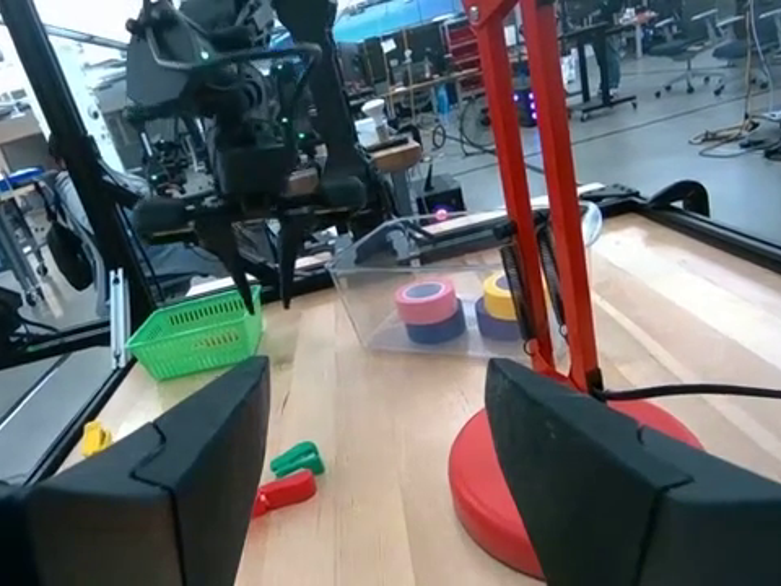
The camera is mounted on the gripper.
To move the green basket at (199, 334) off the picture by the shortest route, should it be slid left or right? left
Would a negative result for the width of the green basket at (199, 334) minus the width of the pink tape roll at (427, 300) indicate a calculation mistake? yes
